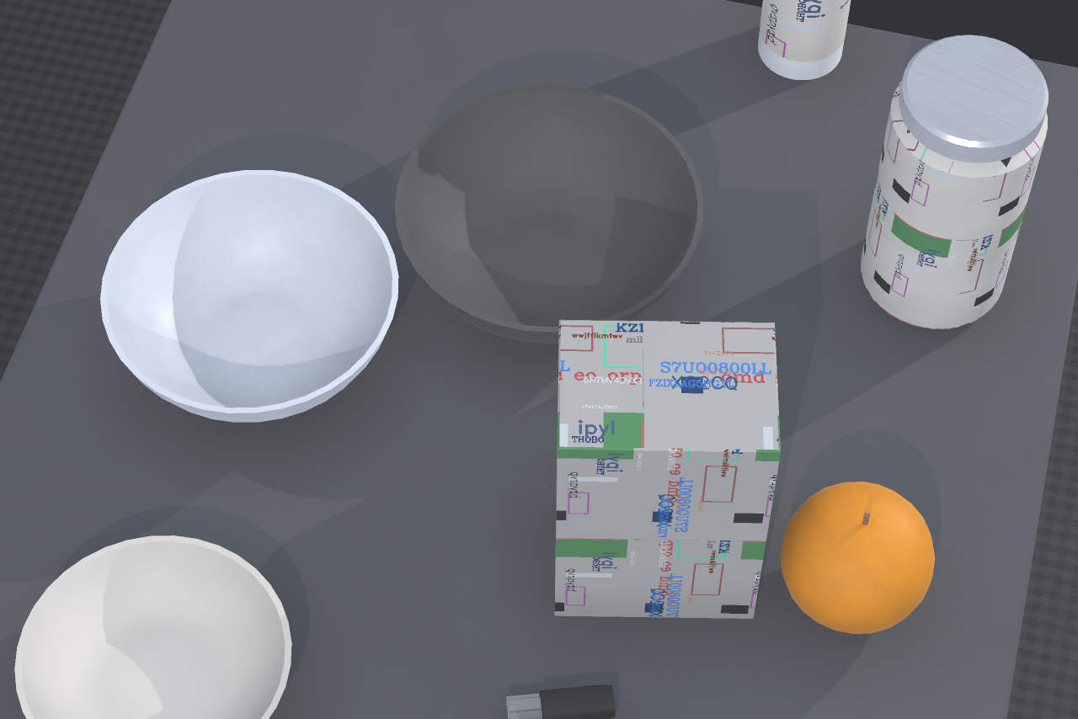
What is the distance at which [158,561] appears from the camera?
3.636 ft

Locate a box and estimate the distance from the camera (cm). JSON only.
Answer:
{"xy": [664, 466], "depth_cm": 100.2}

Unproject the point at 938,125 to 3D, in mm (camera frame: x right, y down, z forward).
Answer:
(179, -105, 1086)

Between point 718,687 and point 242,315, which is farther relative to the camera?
point 242,315

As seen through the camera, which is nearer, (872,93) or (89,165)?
(872,93)

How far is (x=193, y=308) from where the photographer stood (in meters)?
1.203

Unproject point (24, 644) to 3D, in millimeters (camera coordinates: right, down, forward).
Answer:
(-229, 127, 1075)

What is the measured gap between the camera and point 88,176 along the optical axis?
2.259 meters

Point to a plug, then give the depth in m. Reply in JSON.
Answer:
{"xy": [564, 704], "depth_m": 1.077}

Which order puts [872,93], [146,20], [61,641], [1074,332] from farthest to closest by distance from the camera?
[146,20] > [1074,332] > [872,93] > [61,641]

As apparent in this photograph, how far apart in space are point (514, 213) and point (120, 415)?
0.225 meters

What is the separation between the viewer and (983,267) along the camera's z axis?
3.800 ft

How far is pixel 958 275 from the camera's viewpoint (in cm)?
115.9

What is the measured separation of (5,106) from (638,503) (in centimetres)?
142.3

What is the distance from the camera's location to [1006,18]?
165.9 cm

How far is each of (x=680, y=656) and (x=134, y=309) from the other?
0.315m

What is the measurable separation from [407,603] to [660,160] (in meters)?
0.263

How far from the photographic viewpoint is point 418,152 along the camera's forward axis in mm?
1200

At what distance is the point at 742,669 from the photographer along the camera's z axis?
1.101m
